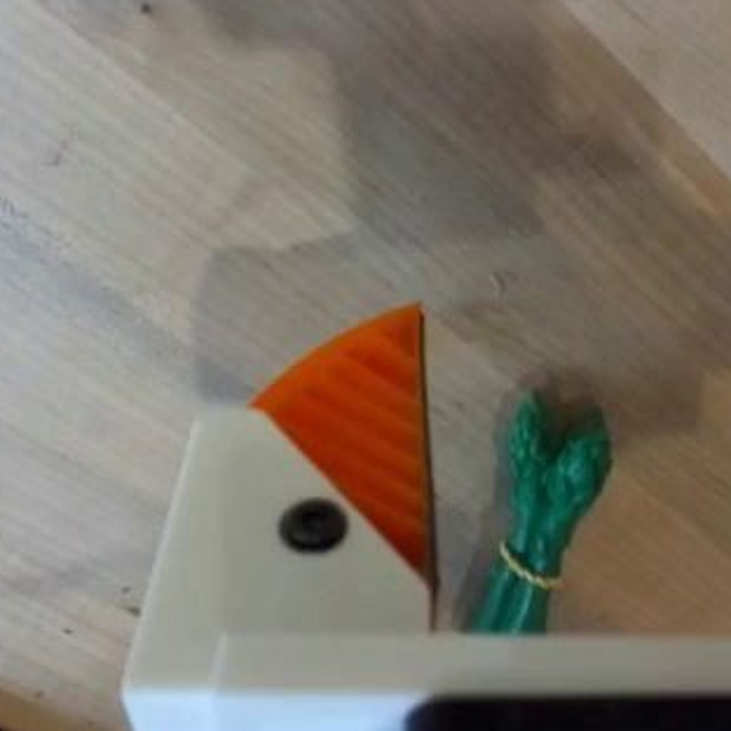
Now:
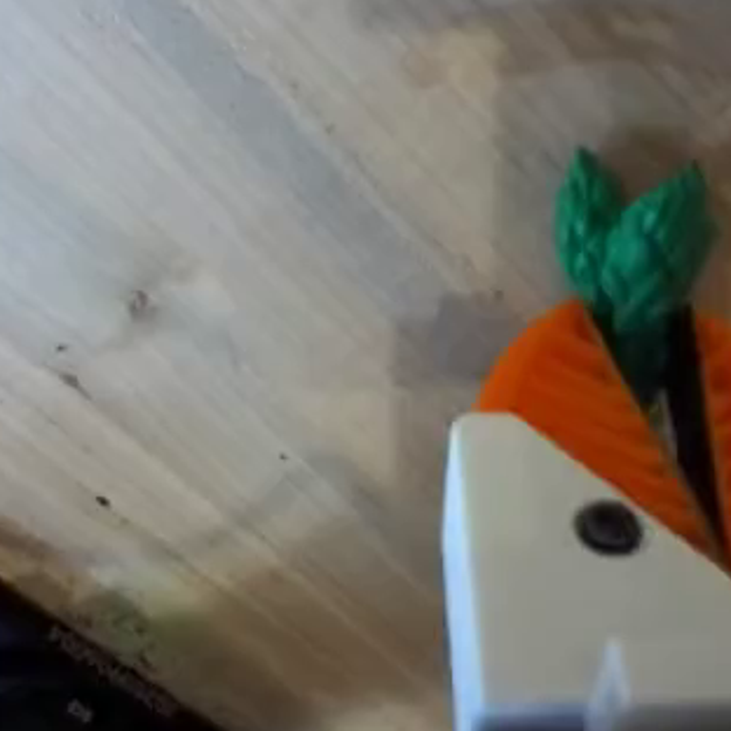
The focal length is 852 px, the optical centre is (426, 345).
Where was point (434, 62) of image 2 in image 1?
hidden
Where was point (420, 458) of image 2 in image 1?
hidden
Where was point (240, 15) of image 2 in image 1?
[235, 353]
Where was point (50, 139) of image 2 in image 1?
[108, 451]
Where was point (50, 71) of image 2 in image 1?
[105, 408]
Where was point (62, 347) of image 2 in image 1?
[127, 589]
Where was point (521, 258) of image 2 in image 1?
[449, 471]
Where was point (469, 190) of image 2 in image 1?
hidden
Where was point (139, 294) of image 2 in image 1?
hidden
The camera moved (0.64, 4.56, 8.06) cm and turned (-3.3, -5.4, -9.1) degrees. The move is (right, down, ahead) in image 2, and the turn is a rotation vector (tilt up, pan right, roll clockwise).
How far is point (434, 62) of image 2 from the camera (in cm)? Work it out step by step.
In image 1: hidden, so can't triangulate
Estimated depth ≈ 17.1 cm
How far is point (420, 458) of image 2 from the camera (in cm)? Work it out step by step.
In image 1: hidden, so can't triangulate
Estimated depth ≈ 20.6 cm
